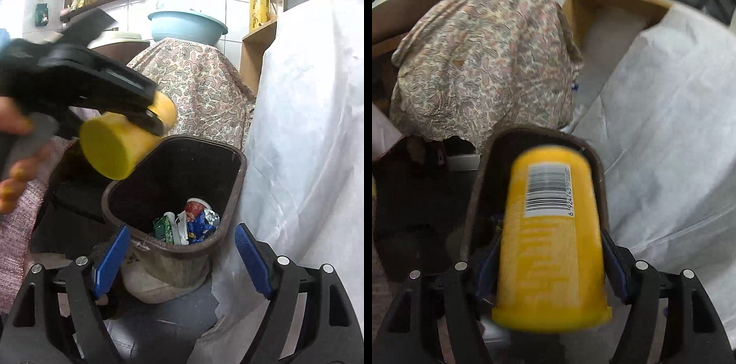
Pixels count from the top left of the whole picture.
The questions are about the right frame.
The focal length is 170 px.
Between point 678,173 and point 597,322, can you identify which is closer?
point 597,322

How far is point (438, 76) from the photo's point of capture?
11.89 inches

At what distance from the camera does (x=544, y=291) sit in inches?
2.69

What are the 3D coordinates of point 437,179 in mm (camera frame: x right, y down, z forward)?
(-573, -16, 707)

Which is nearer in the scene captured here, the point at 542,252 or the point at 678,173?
the point at 542,252

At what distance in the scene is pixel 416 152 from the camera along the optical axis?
0.540m

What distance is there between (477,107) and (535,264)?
1.602 ft

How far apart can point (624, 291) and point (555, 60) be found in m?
0.513

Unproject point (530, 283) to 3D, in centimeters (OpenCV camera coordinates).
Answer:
(-1.1, 4.9, 7.2)

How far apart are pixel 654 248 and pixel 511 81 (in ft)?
1.651

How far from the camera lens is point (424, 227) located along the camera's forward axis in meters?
0.576

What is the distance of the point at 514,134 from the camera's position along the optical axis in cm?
30.5

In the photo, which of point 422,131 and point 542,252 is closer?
point 542,252

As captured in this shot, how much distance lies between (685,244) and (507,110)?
533 millimetres

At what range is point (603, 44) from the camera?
1.876 feet

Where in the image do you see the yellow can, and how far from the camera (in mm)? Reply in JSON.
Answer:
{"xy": [551, 238], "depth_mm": 84}

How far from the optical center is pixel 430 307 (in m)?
0.050

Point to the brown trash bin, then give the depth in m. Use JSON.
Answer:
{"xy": [600, 179], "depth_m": 0.300}

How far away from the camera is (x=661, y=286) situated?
59 mm
